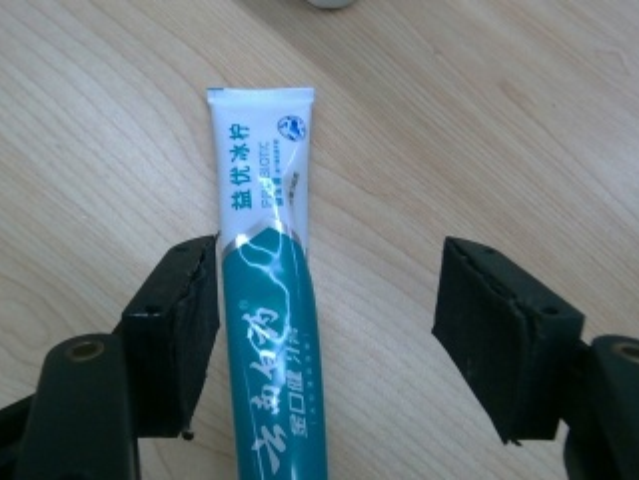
Measured from the camera, the farther of point [58, 443] and point [42, 197] is point [42, 197].
Of point [560, 343] and point [430, 219], the more distant from the viewpoint is point [430, 219].
The distance from point [42, 197] to point [58, 443] is 0.149 meters.
Between point [168, 61] and point [272, 203], the more distant from the lens is point [168, 61].
The distance from the camera to point [396, 437] is 0.176 meters.
